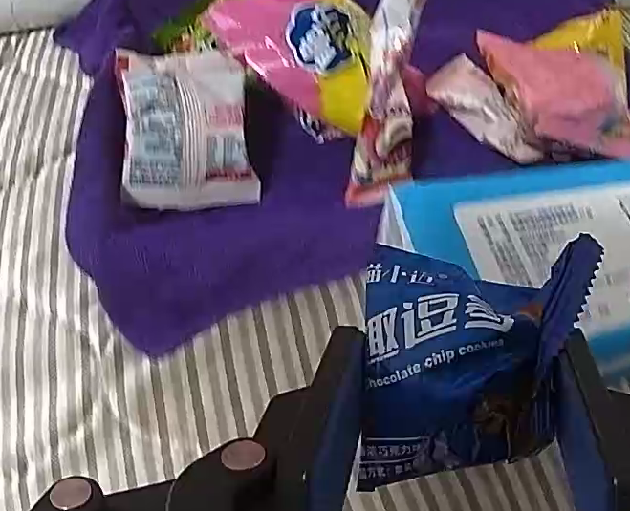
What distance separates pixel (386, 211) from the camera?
Maybe 23.3 centimeters.
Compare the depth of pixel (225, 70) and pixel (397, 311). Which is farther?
It's pixel (225, 70).
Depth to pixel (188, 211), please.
Maybe 27.4 centimeters.
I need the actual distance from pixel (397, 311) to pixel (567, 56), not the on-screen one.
Best guess: 22.8 centimeters.
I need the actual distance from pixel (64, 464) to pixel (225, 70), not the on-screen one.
19.0 centimeters or so.
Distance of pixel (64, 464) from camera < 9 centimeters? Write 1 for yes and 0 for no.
0
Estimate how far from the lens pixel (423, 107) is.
About 32.0 centimeters.
